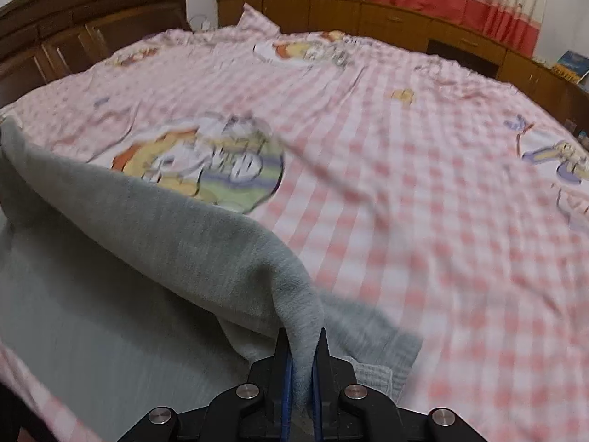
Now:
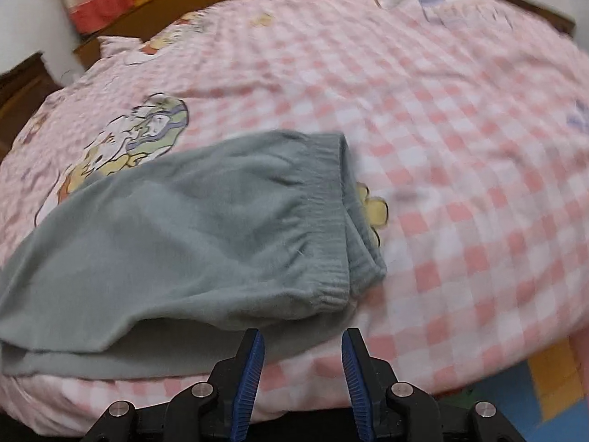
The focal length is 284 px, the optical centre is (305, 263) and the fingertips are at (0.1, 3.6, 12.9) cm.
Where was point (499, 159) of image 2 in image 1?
[524, 439]
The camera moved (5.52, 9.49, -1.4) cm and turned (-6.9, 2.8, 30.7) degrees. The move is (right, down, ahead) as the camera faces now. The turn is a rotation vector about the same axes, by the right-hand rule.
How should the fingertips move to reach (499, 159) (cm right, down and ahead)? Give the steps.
Match in image 1: (524, 439)
Lens distortion: too large to triangulate
Estimated depth ≈ 17.1 cm
Right of the camera ≈ 15.0 cm
Down from the camera ≈ -8.1 cm
From the fingertips = (right, down, depth) - fingertips = (15.0, -8.1, 17.1) - (0.1, 3.6, 12.9) = (14.9, -11.7, 4.2) cm
Between the fingers? no
